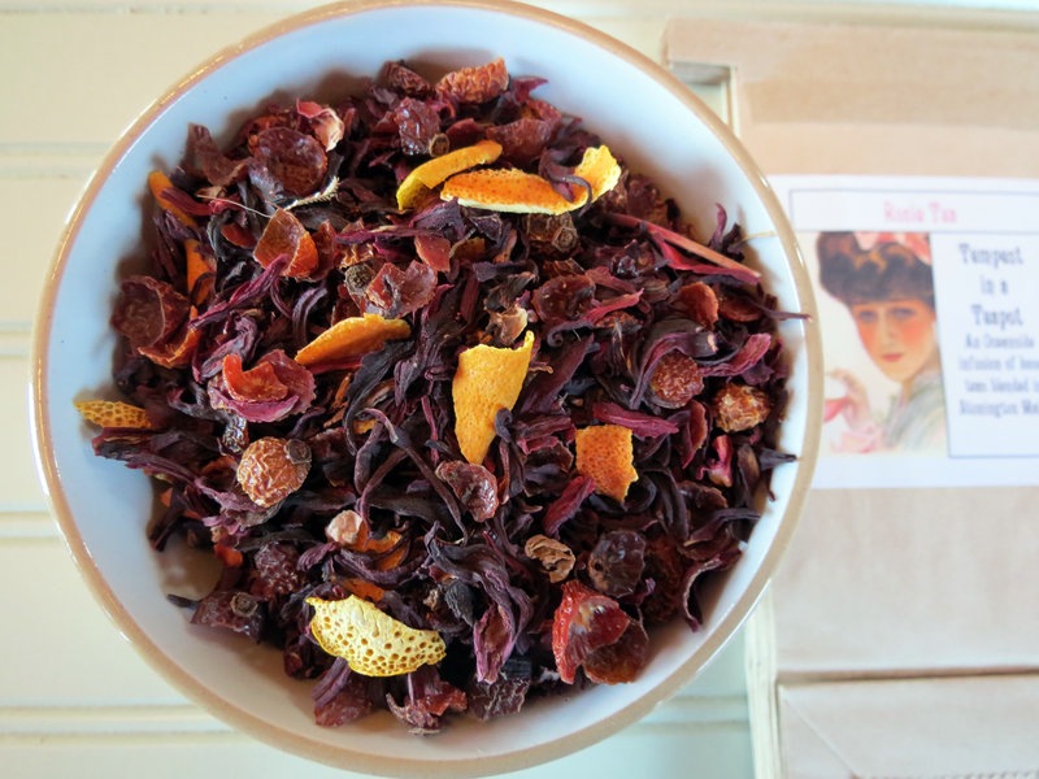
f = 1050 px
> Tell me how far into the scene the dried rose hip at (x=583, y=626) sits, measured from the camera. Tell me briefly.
About 15.5 cm.
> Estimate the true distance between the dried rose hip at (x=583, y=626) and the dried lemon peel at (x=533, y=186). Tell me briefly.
Best guess: 6.8 cm.
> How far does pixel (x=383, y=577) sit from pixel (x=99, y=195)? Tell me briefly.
Straight line: 7.2 cm.
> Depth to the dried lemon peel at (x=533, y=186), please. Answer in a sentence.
That's 16.4 cm.
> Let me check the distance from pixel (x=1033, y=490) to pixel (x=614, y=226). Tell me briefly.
10.3 cm or so.
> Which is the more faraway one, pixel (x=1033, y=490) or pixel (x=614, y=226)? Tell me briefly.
Probably pixel (x=1033, y=490).
